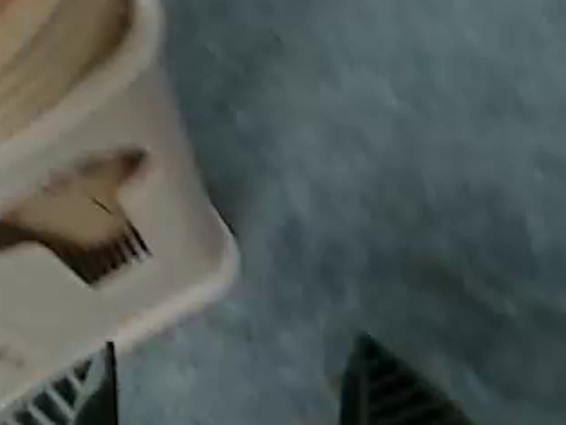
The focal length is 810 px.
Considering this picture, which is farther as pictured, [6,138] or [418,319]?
[418,319]

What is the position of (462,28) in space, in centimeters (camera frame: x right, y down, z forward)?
(7.5, -7.8, 35.6)

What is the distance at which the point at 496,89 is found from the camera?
0.340 m

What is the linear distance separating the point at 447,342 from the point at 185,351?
95mm

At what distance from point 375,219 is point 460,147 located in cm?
4.5

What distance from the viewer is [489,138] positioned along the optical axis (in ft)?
1.083

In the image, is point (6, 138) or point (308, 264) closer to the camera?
point (6, 138)

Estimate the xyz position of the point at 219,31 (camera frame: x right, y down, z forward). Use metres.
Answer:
(-0.029, -0.081, 0.368)

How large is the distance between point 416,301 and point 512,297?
3.3cm

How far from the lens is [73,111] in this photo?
0.188 metres

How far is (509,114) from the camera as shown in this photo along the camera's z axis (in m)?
0.333

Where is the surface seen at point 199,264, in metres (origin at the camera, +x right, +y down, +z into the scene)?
(-0.031, 0.019, 0.298)

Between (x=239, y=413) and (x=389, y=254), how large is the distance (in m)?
0.082

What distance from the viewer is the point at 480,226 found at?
313mm

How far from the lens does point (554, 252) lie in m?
0.305

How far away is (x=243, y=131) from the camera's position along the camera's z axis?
34.4cm

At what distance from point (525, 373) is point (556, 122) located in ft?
0.333

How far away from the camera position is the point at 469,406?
28.5 cm

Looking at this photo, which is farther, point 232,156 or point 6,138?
point 232,156

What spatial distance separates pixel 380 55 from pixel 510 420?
15.9 cm

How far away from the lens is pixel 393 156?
331 millimetres
